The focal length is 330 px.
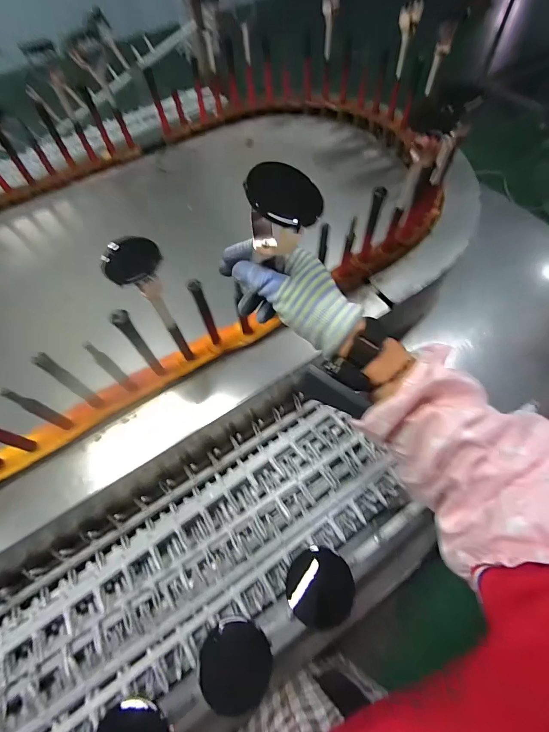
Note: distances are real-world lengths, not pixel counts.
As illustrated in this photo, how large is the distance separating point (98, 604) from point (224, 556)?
7.65 inches

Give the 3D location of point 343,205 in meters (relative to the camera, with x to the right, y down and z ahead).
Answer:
(0.161, -0.376, 0.776)

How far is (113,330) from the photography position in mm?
1069

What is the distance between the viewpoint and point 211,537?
55.3cm

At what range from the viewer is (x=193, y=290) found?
450mm

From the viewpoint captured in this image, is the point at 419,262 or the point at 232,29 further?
the point at 232,29

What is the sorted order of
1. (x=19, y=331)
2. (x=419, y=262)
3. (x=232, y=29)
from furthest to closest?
(x=19, y=331) > (x=232, y=29) > (x=419, y=262)

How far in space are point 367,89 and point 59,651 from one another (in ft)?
4.334

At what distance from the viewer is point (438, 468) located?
271 mm

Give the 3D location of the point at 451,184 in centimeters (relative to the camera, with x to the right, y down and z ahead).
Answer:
(39.3, -40.3, 73.9)

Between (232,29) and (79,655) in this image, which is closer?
(79,655)

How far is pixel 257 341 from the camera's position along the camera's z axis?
0.568 m

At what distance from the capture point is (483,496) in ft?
0.865

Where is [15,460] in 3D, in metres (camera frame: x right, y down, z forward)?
(-0.373, 0.137, 0.479)

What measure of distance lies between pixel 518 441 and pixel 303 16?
1085mm

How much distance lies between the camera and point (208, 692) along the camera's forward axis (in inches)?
10.73

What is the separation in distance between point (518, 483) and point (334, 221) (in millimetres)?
671

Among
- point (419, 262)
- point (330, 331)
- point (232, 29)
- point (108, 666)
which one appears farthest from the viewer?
point (232, 29)

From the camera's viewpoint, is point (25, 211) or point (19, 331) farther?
point (19, 331)

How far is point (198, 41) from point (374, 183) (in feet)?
1.853

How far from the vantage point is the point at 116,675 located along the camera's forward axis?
47.2 centimetres

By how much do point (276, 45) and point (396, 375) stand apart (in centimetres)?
101.7

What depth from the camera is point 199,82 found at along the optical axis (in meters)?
0.854
